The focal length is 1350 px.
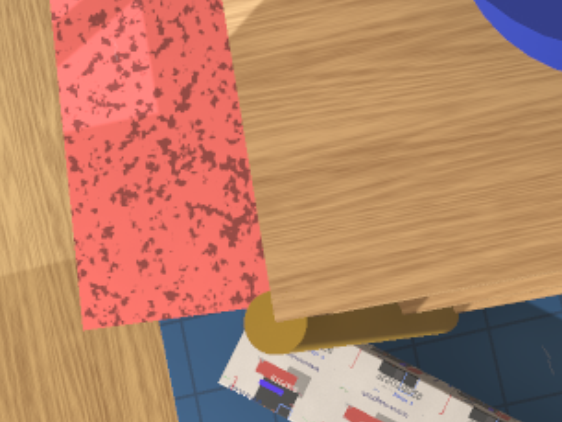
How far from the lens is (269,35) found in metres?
0.402

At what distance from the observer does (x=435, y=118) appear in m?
0.387

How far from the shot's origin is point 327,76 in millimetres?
396

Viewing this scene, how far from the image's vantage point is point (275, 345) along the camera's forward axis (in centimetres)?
39.5

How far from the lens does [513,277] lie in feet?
1.242
